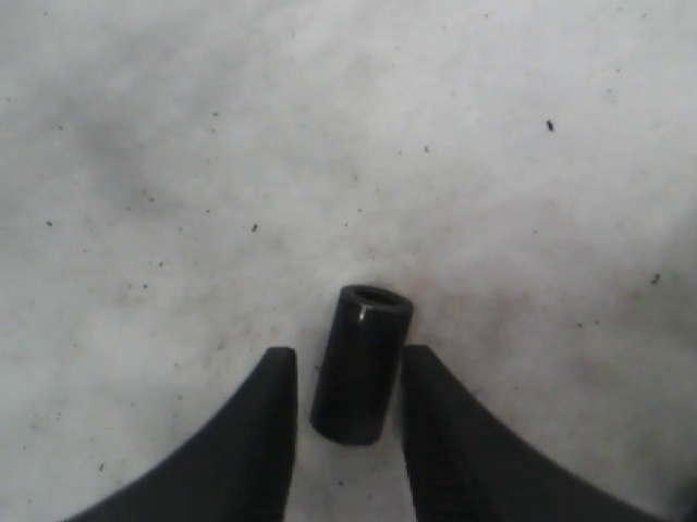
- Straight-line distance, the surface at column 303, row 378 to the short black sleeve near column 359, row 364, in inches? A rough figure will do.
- approx. 1 in
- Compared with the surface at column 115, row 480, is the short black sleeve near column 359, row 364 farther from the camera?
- nope
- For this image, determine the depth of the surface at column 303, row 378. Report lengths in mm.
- approx. 136 mm
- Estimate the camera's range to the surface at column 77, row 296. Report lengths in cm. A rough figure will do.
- approx. 14 cm
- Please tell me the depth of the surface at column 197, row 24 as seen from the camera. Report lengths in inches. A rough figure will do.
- approx. 5 in
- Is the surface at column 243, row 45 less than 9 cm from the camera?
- nope
